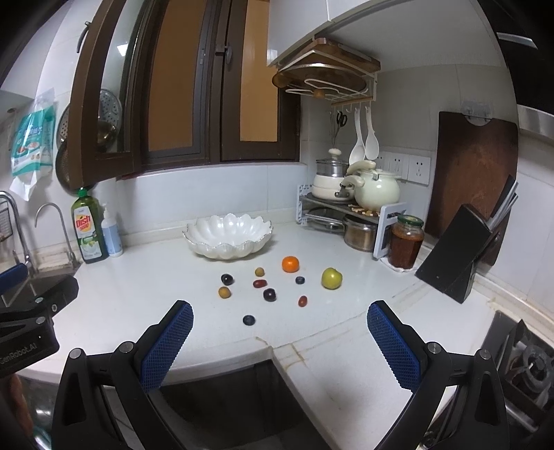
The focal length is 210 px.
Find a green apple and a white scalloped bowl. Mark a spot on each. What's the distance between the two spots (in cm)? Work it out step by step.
Green apple: at (332, 278), depth ≈ 45.3 cm
White scalloped bowl: at (228, 235), depth ≈ 73.6 cm
Gap across the image ≈ 31.0 cm
Depth gap = 73.6 - 45.3 = 28.3 cm
Straight-line distance = √(gap across the image² + depth gap²) = √(31.0² + 28.3²) = 42.0 cm
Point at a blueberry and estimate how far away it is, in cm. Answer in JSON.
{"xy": [248, 320], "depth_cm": 36.5}
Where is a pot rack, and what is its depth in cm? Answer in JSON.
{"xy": [350, 207], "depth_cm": 67.0}
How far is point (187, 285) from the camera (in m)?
0.468
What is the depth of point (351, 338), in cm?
32.9
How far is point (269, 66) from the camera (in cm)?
63.5
